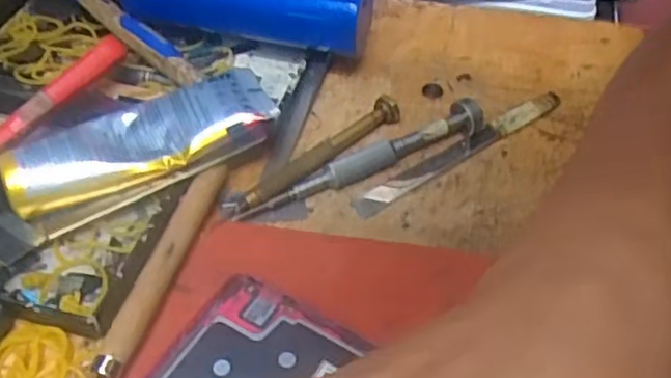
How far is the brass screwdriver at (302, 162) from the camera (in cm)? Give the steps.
Opposite edges: (222, 215), (397, 104)
Actual size across the line of sight ~ 9.5 cm
Apparent size = sqrt((397 - 222)**2 + (215 - 104)**2) = 207 px
Focal length ~ 700 px
Distance from the camera = focal length * actual size / apparent size = 700 * 9.5 / 207 = 32.1 cm
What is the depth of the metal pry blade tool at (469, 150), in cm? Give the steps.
Opposite edges: (356, 210), (557, 95)
Actual size across the line of sight ~ 11.0 cm
Apparent size = sqrt((557 - 356)**2 + (210 - 95)**2) = 232 px
Distance from the camera = focal length * actual size / apparent size = 700 * 11.0 / 232 = 33.2 cm
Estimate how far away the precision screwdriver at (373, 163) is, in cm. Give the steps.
Opposite edges: (236, 219), (480, 106)
Actual size across the line of sight ~ 12.1 cm
Apparent size = sqrt((480 - 236)**2 + (219 - 106)**2) = 269 px
Distance from the camera = focal length * actual size / apparent size = 700 * 12.1 / 269 = 31.5 cm
